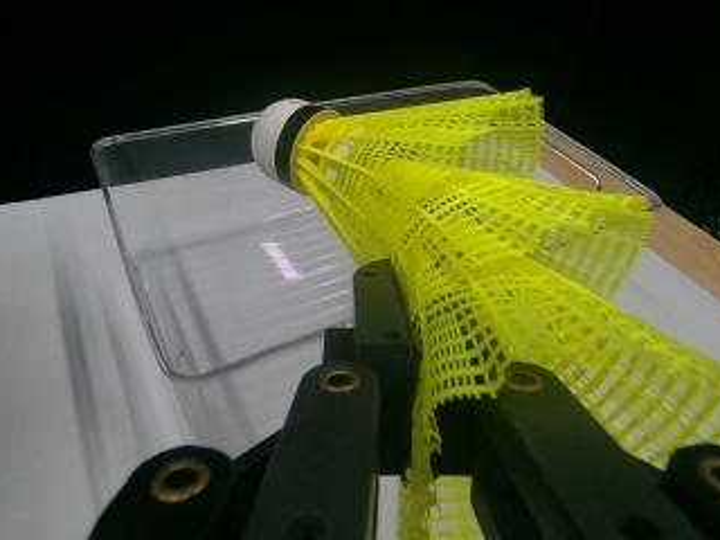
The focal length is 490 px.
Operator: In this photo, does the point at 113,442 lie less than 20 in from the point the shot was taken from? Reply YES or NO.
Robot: YES.
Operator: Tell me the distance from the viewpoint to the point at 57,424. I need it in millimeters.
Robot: I'd estimate 216 mm.
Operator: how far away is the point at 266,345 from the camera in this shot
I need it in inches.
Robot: Depth: 10.2 in.
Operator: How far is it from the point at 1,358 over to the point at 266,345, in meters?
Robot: Around 0.127 m.
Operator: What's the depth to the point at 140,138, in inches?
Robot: The point at 140,138 sits about 9.8 in away.
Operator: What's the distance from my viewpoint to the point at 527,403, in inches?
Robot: It's 2.6 in away.
